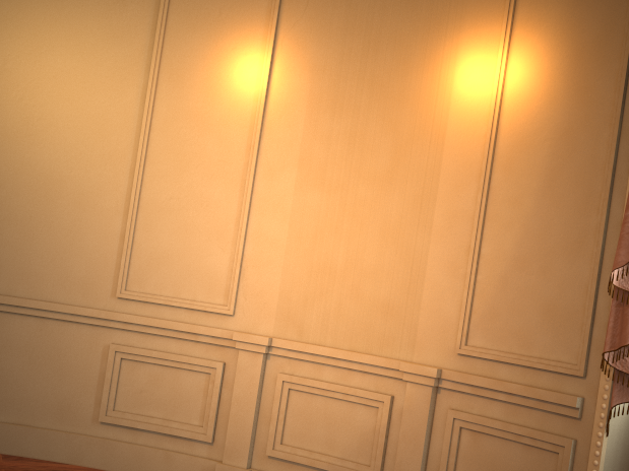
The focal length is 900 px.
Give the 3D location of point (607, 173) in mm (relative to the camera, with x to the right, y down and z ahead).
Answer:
(1236, -263, 3799)

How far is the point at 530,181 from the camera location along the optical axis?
162 inches

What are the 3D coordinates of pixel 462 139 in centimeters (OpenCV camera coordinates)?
(72, -47, 442)

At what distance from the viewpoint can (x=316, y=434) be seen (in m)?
4.67

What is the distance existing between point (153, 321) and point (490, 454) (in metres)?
2.03

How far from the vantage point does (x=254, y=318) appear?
4909 mm

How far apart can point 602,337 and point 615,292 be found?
229 millimetres

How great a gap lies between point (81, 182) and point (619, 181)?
2976 millimetres

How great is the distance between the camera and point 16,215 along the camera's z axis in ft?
17.0

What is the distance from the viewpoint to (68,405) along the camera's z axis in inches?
201

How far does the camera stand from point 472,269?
4256 mm

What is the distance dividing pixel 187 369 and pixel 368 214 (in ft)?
4.42

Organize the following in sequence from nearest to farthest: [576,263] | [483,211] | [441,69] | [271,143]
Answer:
1. [576,263]
2. [483,211]
3. [441,69]
4. [271,143]

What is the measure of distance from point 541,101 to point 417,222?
85cm

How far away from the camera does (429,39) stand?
462 cm

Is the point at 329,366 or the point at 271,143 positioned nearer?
the point at 329,366

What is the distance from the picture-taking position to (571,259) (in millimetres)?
3889

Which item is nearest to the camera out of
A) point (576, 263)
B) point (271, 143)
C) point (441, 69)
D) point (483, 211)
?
point (576, 263)

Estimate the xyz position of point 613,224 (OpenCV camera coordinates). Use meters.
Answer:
(1.25, -0.04, 3.75)

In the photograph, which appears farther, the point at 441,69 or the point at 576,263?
the point at 441,69

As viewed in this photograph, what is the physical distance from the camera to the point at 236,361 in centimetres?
492

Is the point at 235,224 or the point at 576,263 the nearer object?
the point at 576,263

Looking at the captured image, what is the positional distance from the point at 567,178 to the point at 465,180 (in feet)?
1.81
